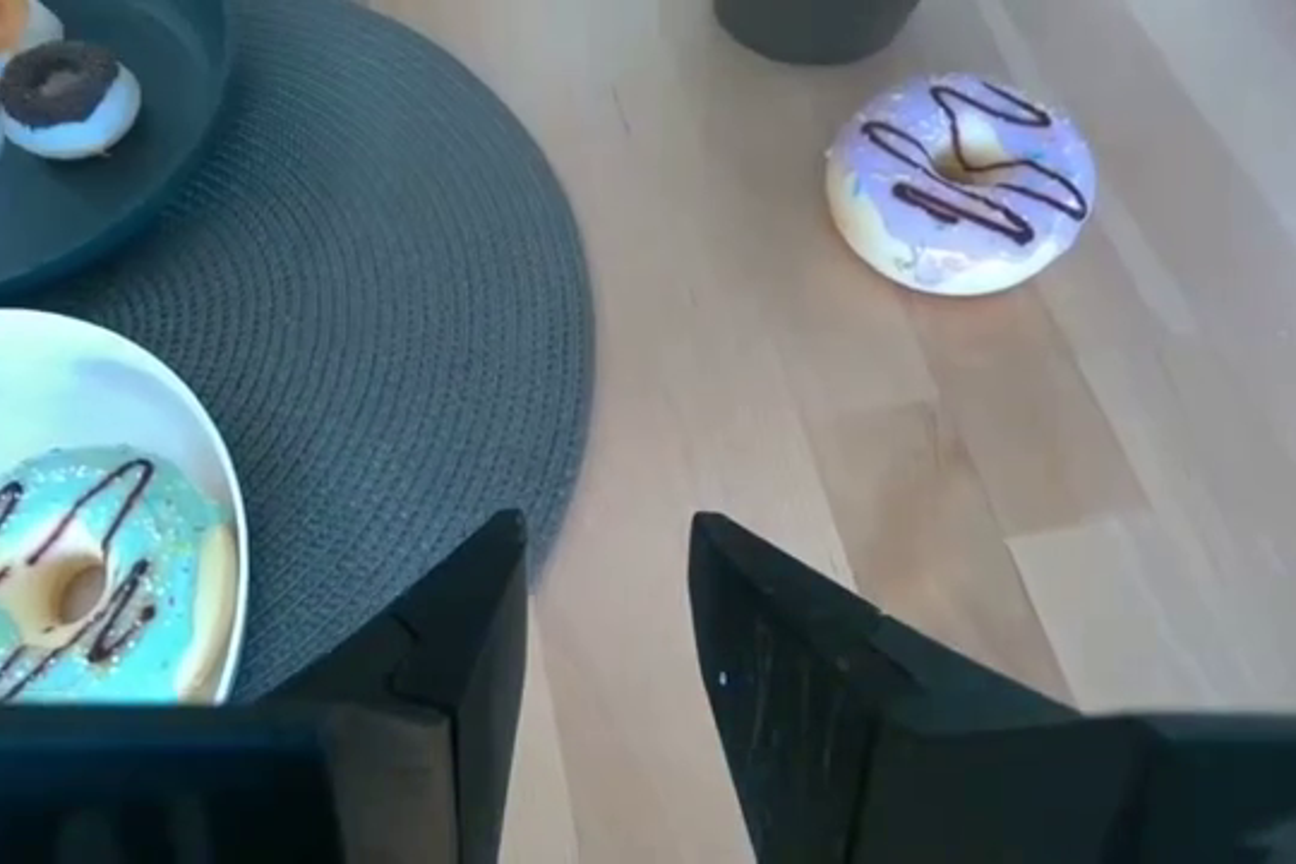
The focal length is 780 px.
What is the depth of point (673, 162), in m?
0.295
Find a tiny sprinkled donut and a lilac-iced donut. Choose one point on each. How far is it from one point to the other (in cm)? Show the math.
Tiny sprinkled donut: at (97, 507), depth ≈ 21.0 cm
Lilac-iced donut: at (961, 176), depth ≈ 25.6 cm
Gap across the image ≈ 28.0 cm
Depth gap = 25.6 - 21.0 = 4.6 cm
Total distance = √(gap across the image² + depth gap²) = √(28.0² + 4.6²) = 28.4 cm
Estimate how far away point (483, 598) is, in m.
0.076
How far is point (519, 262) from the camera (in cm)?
27.7
